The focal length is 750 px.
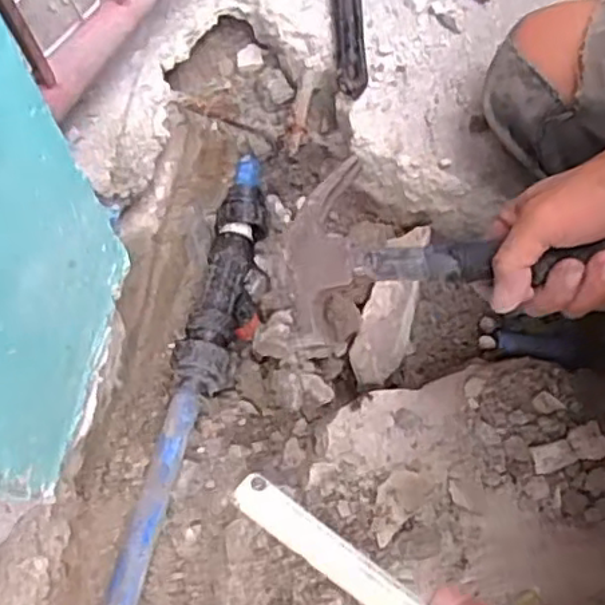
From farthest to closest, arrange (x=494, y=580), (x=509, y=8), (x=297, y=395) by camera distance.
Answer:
(x=509, y=8), (x=297, y=395), (x=494, y=580)

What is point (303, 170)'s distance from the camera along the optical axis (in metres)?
0.653

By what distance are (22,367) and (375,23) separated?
413 mm

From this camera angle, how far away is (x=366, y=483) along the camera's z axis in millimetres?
538

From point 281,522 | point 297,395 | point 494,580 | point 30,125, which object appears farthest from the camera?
point 297,395

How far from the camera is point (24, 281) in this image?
0.370m

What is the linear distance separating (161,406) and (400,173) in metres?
0.267

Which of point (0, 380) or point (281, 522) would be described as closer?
point (0, 380)

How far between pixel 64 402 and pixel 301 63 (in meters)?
0.346

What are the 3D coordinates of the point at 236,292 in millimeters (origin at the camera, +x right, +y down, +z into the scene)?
(-51, -8, 606)

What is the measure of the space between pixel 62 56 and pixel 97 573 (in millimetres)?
348

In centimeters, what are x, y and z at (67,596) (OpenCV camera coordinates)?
(-15.4, 19.5, 50.6)

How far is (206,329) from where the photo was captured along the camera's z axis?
579 mm

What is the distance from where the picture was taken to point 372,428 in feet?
1.822

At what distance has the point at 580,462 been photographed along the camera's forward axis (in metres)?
0.541

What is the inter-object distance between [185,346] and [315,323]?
0.135m

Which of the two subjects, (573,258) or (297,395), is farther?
(297,395)

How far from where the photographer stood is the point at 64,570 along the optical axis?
1.647ft

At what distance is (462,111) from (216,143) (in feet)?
0.691

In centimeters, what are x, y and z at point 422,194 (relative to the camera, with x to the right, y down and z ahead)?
(10.0, -8.8, 61.1)

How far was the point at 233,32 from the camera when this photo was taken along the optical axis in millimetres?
651

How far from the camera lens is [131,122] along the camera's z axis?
0.556 metres

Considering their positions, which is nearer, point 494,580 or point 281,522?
point 281,522
